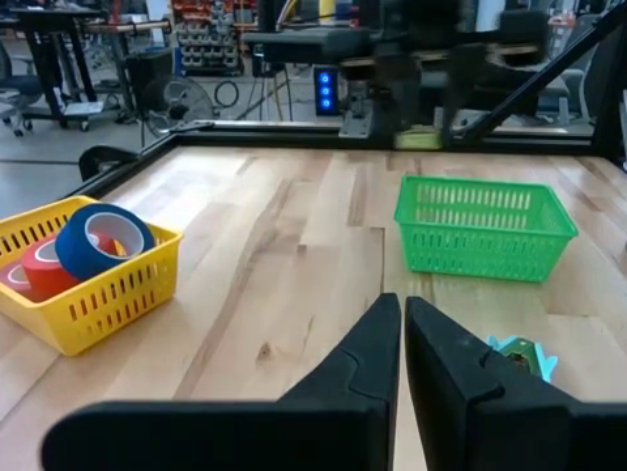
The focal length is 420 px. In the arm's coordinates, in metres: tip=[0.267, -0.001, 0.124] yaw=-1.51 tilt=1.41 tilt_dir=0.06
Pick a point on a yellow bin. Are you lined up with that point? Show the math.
Yellow bin: pixel (85, 308)
Going straight down, the gripper lands: below the picture
Error right in the picture ~ -0.197 m
Error up in the picture ~ 0.137 m
Picture right, in the arm's axes = (cos(yaw), sin(yaw)) = (cos(-1.51), sin(-1.51)) = (0.061, -0.998)
Picture up, in the arm's axes = (-sin(yaw), cos(yaw)) = (0.998, 0.061)
Move = error right * picture right + error up * picture up = -0.197 * (0.061, -0.998) + 0.137 * (0.998, 0.061) = (0.125, 0.205) m
Goal = tip + move = (0.267, -0.001) + (0.125, 0.205) = (0.392, 0.204) m
Length of the move = sqrt(0.125**2 + 0.205**2) = 0.240 m
Lined up (within 0.02 m)? 0.240 >= 0.02, so no
